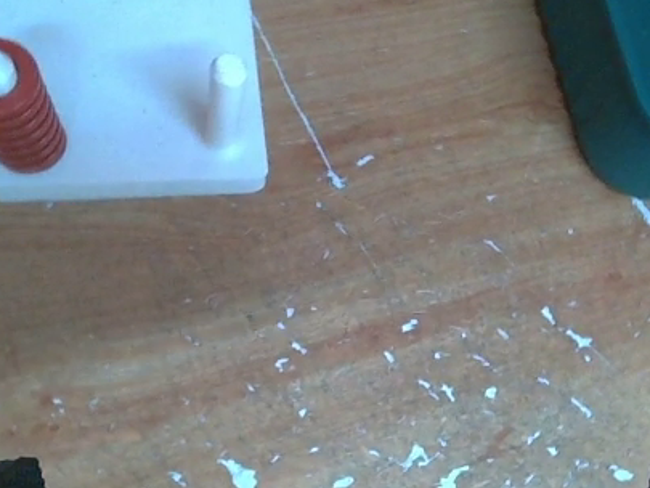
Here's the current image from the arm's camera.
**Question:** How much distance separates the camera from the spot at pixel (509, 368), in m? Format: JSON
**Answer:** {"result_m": 0.295}

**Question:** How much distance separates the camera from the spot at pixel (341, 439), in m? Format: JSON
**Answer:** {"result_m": 0.269}

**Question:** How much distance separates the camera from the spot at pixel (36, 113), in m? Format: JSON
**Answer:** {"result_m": 0.228}

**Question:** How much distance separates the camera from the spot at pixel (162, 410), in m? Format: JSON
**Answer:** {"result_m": 0.258}

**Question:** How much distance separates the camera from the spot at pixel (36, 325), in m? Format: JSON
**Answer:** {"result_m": 0.259}

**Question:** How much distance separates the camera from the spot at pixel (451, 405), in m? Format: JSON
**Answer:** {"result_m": 0.283}

